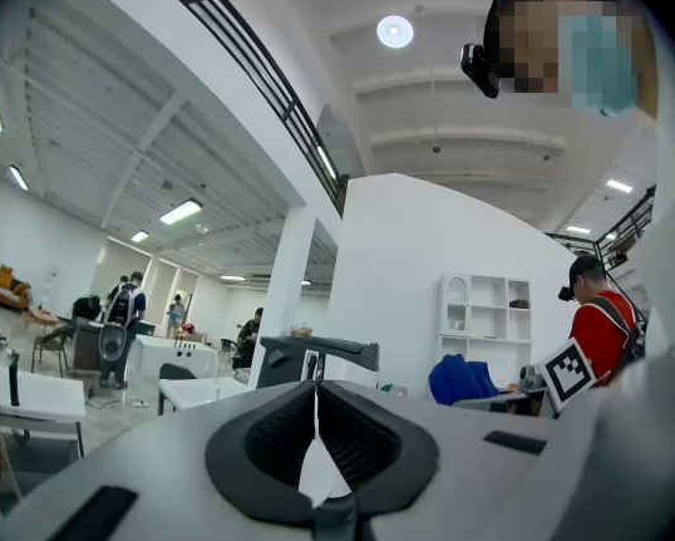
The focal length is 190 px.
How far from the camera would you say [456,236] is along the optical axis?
223.1cm

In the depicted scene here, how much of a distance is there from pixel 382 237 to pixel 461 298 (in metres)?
1.223

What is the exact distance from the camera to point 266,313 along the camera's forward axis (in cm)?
157.9

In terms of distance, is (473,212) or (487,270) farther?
(473,212)

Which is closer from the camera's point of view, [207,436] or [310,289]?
[207,436]

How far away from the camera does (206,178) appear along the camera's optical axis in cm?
187.0

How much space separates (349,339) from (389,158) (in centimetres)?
472.8

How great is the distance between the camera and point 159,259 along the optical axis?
3871 mm

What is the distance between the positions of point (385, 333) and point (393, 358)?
0.291 meters

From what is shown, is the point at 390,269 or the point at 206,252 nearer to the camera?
the point at 390,269

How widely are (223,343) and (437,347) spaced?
15.531 ft

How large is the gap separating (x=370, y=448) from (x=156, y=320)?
615.5cm

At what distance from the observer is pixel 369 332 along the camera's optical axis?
6.993 ft

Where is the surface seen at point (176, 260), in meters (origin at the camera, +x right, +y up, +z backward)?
(-4.371, 0.367, -4.129)

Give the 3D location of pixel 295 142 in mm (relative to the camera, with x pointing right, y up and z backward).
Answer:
(-389, 1296, -1701)

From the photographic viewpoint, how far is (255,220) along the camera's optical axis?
2748 mm

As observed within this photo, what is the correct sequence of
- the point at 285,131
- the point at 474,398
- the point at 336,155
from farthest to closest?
the point at 336,155, the point at 285,131, the point at 474,398

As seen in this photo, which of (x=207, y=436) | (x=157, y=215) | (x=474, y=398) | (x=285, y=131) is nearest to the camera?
(x=207, y=436)

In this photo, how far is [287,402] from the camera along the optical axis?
73 millimetres

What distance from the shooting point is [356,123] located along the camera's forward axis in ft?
11.779

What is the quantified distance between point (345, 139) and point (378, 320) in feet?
11.639

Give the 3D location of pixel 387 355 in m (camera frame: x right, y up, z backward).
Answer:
(0.567, -0.936, -1.969)

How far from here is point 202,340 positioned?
398.1cm
